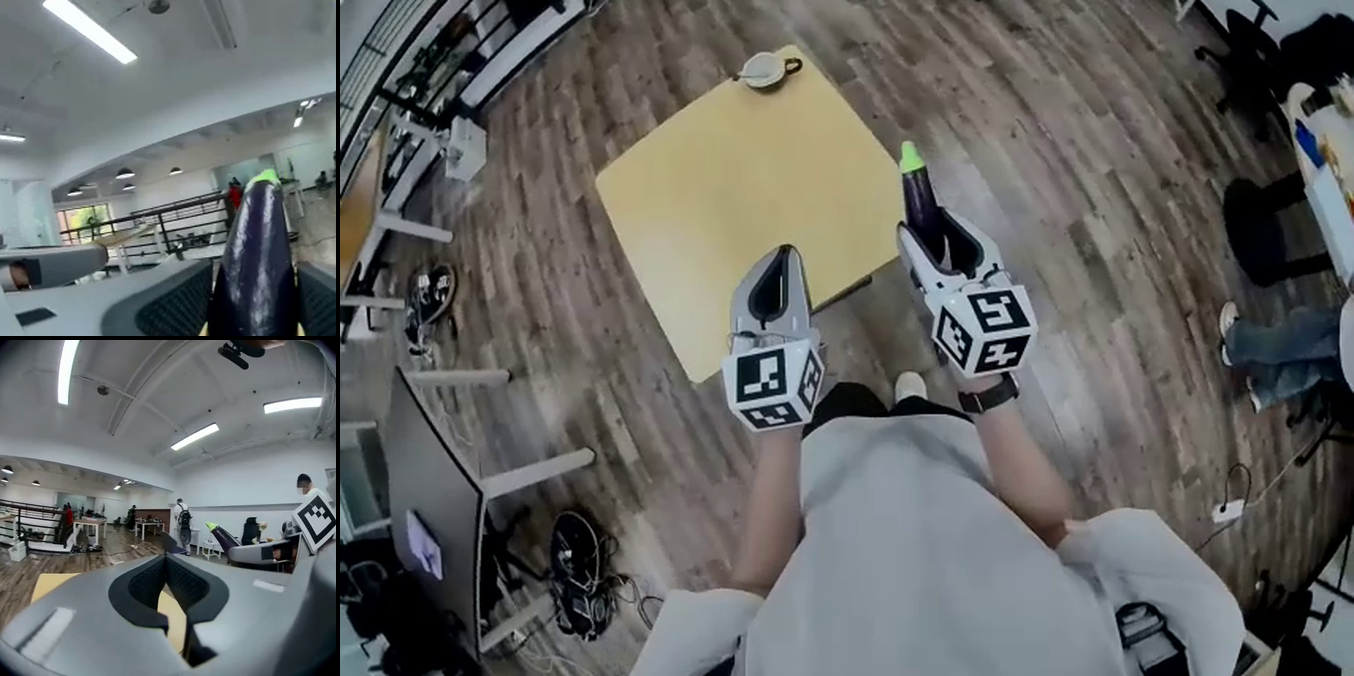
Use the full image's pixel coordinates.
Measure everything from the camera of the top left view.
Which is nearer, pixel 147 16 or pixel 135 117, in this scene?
pixel 147 16

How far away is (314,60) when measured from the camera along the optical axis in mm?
2168

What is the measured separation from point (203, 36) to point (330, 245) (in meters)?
3.762

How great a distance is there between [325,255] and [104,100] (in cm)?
487.3

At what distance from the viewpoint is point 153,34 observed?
2.868 meters

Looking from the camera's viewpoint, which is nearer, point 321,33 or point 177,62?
point 321,33

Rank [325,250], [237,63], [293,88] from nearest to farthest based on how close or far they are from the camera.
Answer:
[325,250] → [293,88] → [237,63]

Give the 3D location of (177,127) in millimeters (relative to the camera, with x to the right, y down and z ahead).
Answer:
(154, -700, 3400)

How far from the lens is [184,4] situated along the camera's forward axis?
7.430 feet

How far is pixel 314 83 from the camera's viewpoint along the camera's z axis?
2.169 m

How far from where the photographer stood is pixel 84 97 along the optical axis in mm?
4586

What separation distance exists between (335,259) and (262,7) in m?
3.540

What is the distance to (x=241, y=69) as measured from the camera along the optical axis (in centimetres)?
283.5

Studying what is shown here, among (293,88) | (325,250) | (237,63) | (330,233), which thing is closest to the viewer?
(325,250)

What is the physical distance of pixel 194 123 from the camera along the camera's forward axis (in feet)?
10.601

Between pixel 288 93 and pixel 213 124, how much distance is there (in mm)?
1329

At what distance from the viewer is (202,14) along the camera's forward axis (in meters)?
2.417

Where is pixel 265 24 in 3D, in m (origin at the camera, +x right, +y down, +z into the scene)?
(1.321, -2.363, 2.379)

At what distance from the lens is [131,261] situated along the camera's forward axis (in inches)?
158.06

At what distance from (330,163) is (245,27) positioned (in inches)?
179.02

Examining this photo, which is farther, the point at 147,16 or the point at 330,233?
the point at 147,16

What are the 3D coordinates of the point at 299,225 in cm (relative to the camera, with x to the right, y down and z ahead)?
(236.6, 112.8, 289.8)

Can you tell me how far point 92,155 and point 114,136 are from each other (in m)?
0.783
